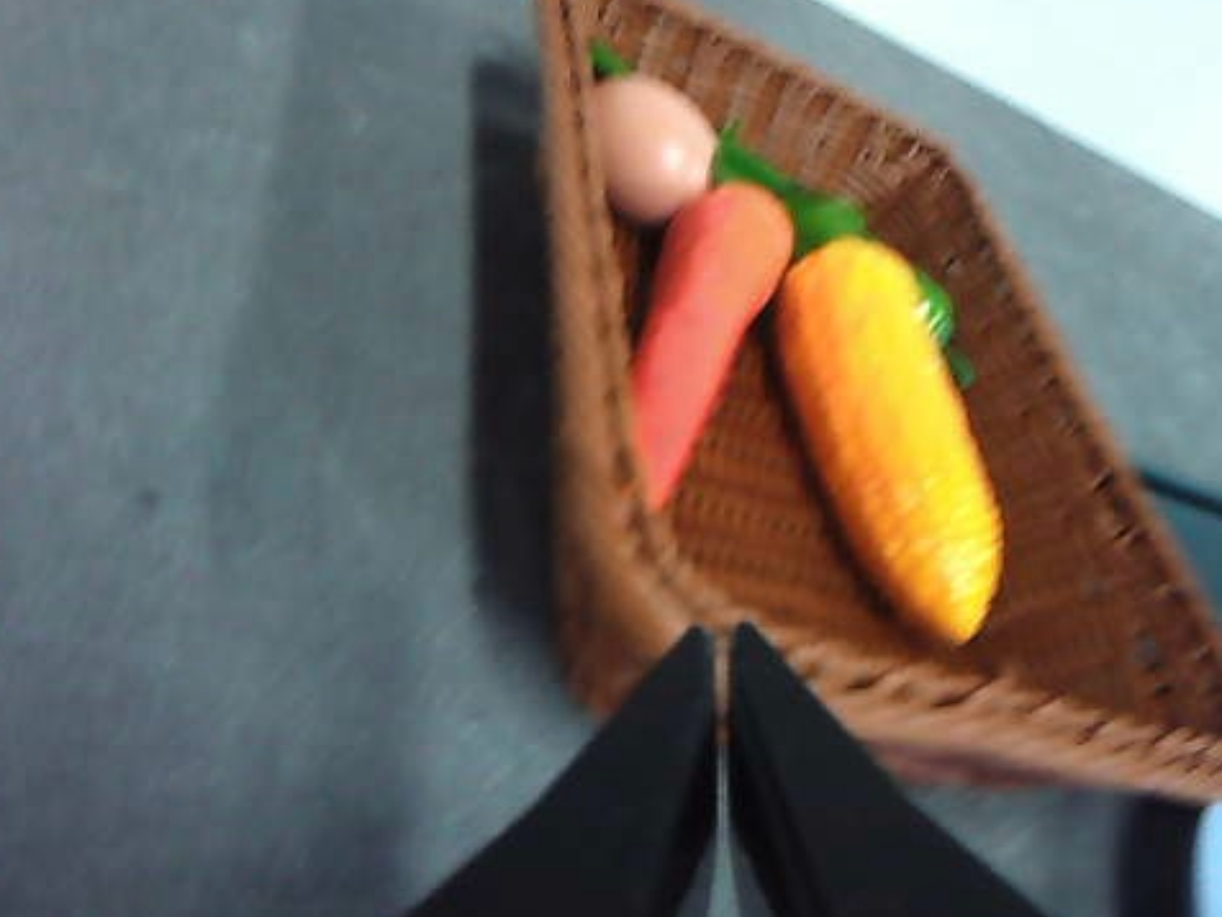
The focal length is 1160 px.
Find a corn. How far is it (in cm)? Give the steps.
Location: (871, 389)
Edge pixels: (819, 470), (966, 416)
Size in pixels = sqrt((966 - 819)^2 + (470 - 416)^2) = 157 px
Physical size ≈ 4.6 cm
Distance = focal length * physical size / size in pixels = 1160 * 4.6 / 157 = 34.0 cm
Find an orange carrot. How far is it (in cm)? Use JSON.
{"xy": [730, 245], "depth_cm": 35.4}
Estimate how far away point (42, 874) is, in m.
0.189
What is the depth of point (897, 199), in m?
0.492
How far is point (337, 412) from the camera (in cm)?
29.3
